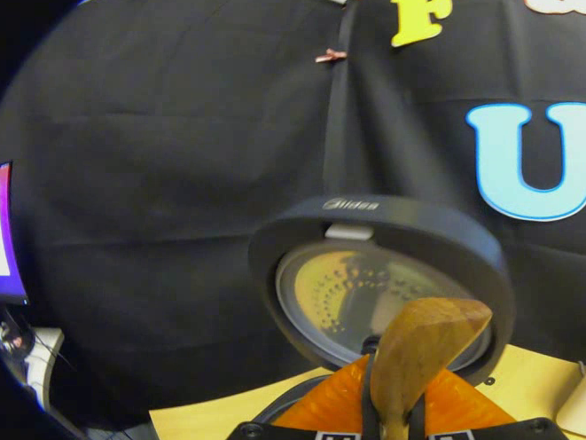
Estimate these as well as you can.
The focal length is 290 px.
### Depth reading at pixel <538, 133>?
~434 millimeters.

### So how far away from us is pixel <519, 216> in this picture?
~506 millimeters.

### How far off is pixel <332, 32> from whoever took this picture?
~984 millimeters.

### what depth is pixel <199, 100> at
~945 millimeters.

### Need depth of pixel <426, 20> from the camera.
~653 millimeters.

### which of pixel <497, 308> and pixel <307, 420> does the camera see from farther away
Pixel <497, 308>.

